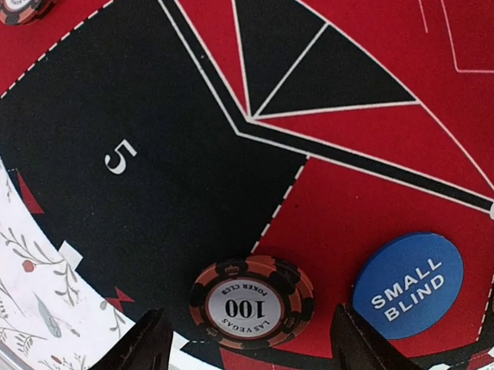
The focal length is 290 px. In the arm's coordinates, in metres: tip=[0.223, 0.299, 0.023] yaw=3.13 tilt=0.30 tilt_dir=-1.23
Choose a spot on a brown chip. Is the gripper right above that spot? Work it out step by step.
Brown chip: pixel (252, 303)
Going straight down, the gripper lands at: (250, 320)
Error right in the image: about 0.001 m
Error up in the image: about 0.008 m
Image right, in the arm's axes = (cos(yaw), sin(yaw)) = (cos(3.13), sin(3.13)) = (-1.000, 0.012)
Image up, in the arm's axes = (-sin(yaw), cos(yaw)) = (-0.012, -1.000)
Move = error right * image right + error up * image up = 0.001 * (-1.000, 0.012) + 0.008 * (-0.012, -1.000) = (-0.001, -0.008) m
Goal = tip + move = (0.223, 0.299) + (-0.001, -0.008) = (0.222, 0.291) m
Distance to move = sqrt((-0.001)^2 + (-0.008)^2) = 0.008 m
Lined up (within 0.02 m)? 0.008 < 0.02, so yes
